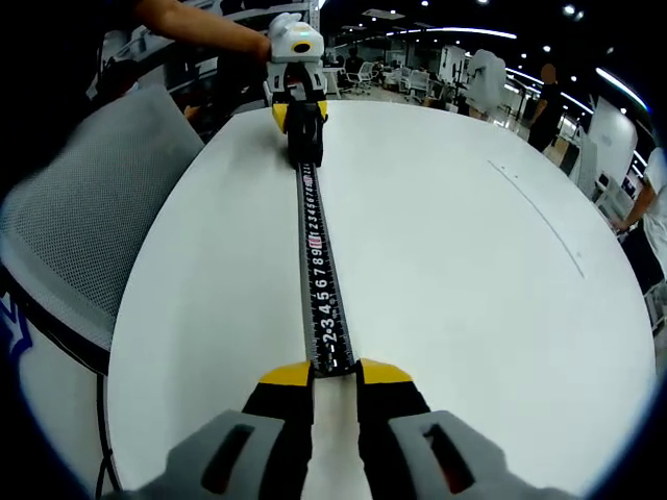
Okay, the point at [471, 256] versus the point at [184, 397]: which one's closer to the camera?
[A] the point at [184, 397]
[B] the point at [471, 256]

A

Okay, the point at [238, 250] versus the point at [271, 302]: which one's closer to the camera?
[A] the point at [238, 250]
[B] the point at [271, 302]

B

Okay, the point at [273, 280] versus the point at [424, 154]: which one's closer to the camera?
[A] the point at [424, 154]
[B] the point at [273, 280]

B

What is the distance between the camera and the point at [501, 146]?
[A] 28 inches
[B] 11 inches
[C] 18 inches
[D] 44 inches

C

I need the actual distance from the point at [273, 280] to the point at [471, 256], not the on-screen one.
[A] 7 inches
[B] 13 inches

A

